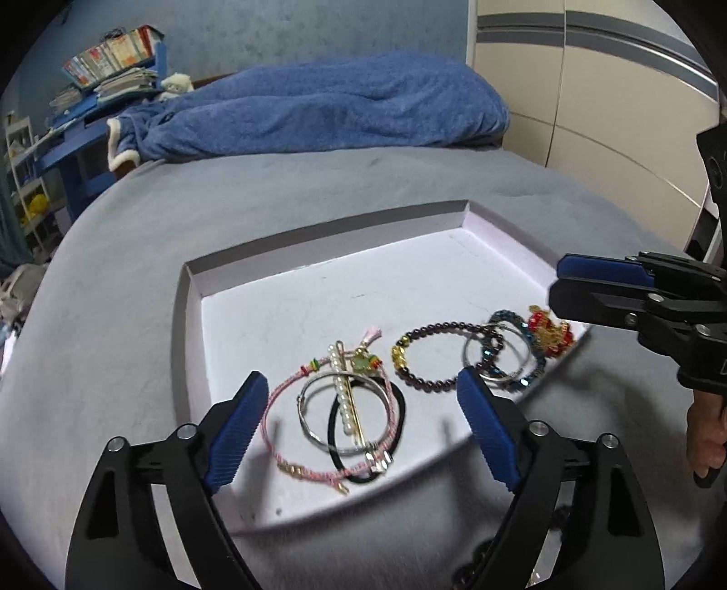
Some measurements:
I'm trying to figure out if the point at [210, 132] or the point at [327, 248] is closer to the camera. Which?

The point at [327, 248]

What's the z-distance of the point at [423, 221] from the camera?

273 millimetres

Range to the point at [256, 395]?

99 millimetres

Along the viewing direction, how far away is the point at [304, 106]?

683 millimetres

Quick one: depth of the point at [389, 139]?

772 millimetres

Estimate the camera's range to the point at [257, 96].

713 millimetres

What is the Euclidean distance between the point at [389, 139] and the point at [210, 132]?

555 millimetres

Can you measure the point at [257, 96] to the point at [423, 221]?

863 millimetres

